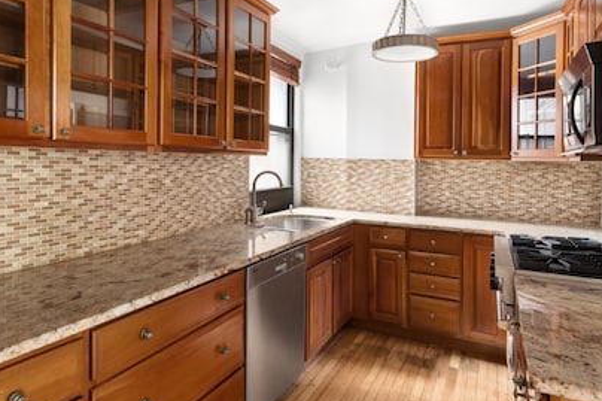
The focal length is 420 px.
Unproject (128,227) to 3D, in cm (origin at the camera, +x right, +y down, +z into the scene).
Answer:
(-88, 13, 217)

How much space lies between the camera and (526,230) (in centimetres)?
299

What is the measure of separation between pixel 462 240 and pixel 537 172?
38.8 inches

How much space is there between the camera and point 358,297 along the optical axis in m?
3.39

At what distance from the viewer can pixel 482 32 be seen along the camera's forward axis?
3.33 metres

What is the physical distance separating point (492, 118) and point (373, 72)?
43.9 inches

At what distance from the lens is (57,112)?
4.66 ft

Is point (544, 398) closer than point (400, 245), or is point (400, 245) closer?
point (544, 398)

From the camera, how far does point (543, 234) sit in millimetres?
2862

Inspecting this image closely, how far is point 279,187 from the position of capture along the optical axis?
389cm

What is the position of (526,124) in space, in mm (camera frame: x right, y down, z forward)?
(1637, -558, 2971)

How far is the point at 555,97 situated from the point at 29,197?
3060 millimetres

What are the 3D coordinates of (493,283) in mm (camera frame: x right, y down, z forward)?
(878, 372, 1930)

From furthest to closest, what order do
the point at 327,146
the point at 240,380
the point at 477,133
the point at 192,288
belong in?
the point at 327,146, the point at 477,133, the point at 240,380, the point at 192,288

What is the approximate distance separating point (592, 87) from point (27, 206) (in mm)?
2327

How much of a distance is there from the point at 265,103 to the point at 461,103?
1.64 meters

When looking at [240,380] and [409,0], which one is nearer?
[240,380]

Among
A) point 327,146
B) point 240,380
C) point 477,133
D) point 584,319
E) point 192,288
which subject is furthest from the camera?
point 327,146

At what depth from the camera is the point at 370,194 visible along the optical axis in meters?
3.86

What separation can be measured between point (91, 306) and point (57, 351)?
17cm

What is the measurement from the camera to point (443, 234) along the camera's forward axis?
3.07 m

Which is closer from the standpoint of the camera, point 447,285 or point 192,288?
point 192,288

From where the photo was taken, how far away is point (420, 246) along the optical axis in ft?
10.3
